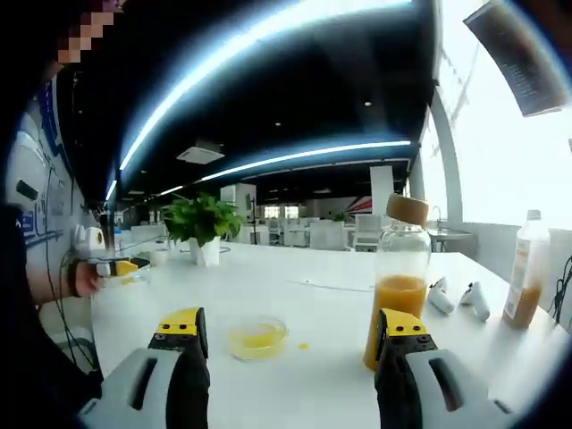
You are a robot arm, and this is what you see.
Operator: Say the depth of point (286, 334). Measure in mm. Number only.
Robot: 284
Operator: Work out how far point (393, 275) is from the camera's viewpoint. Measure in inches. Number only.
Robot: 6.9
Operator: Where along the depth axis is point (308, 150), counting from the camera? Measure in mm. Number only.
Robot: 4020
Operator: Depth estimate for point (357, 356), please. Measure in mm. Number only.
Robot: 211
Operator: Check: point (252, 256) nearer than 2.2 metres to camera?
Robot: yes
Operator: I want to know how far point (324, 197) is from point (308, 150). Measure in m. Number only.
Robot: 1.569
